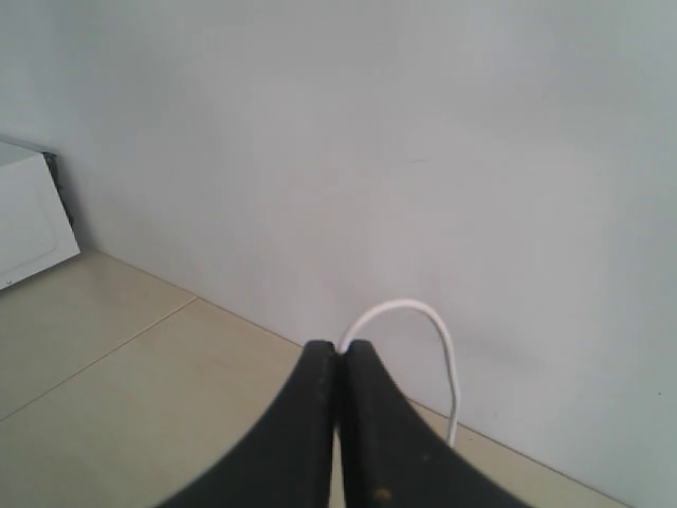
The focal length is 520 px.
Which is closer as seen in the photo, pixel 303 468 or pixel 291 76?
pixel 303 468

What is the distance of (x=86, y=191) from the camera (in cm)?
114.5

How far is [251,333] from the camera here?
89.5 centimetres

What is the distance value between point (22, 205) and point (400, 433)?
1235mm

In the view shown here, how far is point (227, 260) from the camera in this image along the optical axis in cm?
88.5

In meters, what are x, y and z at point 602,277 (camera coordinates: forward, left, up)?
(0.469, -0.237, -0.040)

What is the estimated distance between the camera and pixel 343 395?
10.2cm

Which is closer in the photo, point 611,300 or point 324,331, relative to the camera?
point 611,300

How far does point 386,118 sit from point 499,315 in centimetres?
24.3

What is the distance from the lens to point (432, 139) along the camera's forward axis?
0.520 metres

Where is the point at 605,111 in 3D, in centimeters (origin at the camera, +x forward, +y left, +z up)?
(40.8, -20.8, 9.4)

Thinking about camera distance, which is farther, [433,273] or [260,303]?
[260,303]

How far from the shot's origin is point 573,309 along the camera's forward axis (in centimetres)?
50.1

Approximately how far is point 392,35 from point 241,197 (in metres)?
0.366

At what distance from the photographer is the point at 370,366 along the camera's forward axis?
102 millimetres

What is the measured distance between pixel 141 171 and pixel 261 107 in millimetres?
384

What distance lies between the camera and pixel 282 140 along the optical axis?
66.2 centimetres

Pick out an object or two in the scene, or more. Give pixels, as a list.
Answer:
- cable (403, 303)
